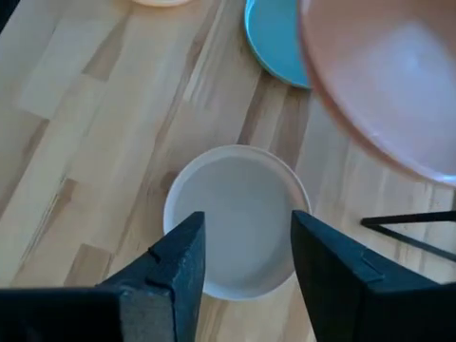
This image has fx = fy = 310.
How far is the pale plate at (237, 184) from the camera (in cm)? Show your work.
Real span ≈ 18.8 cm
Opposite edges: (199, 157), (282, 283)
Span in the image = √((282 - 199)² + (283 - 157)²) = 151 px
Depth = focal length · real span / span in the image = 310 · 18.8 / 151 = 38.6 cm
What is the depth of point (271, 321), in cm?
38.1
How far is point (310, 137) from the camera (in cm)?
43.7
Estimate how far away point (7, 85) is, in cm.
35.6
